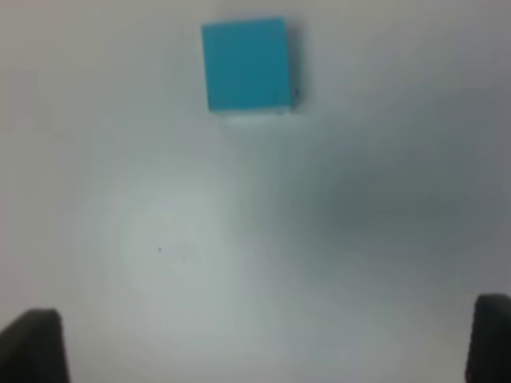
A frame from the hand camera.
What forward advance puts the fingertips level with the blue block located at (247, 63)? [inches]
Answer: about 7.2 in
